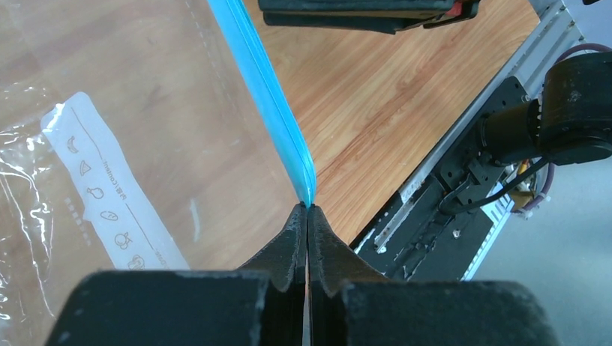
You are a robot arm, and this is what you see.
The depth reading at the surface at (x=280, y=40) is 302 millimetres.
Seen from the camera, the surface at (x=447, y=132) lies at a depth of 376 millimetres.
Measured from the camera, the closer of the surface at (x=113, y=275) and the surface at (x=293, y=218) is the surface at (x=113, y=275).
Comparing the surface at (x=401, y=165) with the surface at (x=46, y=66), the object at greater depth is the surface at (x=401, y=165).
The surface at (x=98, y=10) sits 245 millimetres from the camera.
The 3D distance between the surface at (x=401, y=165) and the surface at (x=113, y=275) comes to 326 millimetres.
